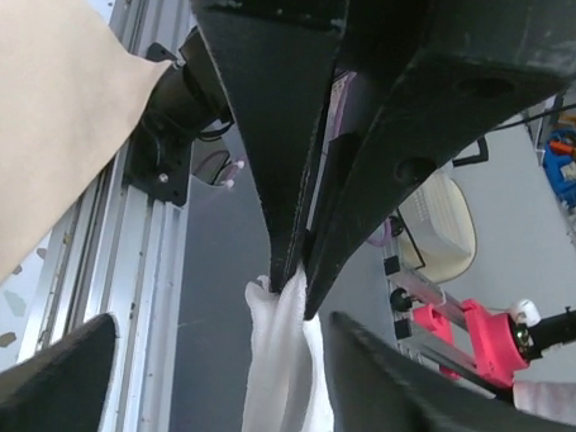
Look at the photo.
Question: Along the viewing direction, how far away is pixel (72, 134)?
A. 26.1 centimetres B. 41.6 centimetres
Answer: B. 41.6 centimetres

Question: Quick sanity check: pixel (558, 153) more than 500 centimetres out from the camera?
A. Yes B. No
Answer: B. No

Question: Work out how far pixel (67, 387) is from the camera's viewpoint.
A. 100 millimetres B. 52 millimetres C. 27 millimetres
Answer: A. 100 millimetres

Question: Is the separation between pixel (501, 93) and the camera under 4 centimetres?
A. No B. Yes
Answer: A. No

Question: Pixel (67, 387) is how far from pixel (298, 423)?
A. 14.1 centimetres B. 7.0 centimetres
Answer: B. 7.0 centimetres

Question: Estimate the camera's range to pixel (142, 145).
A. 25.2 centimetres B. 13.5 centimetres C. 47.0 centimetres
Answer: C. 47.0 centimetres

